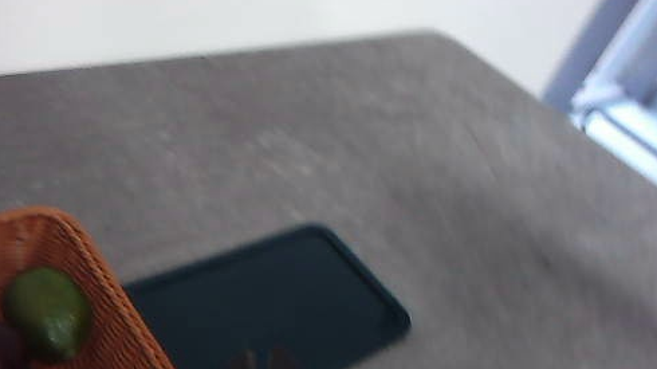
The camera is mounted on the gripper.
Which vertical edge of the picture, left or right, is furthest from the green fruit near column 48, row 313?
right

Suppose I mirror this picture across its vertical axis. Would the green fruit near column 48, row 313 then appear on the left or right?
right

